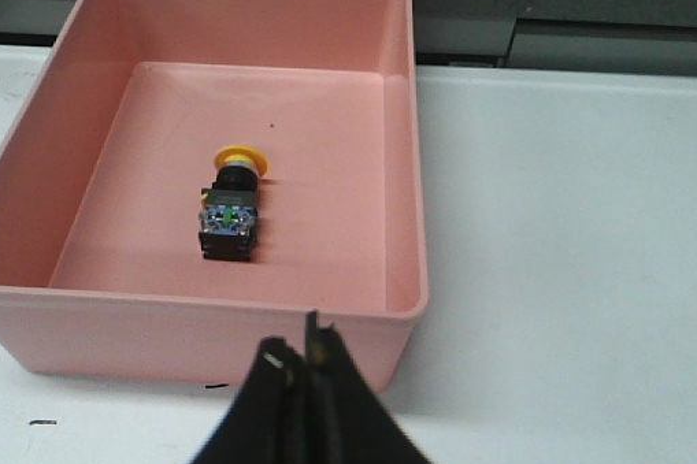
The button near <229, 203> sits 0.331 m from the gripper's fingertips.
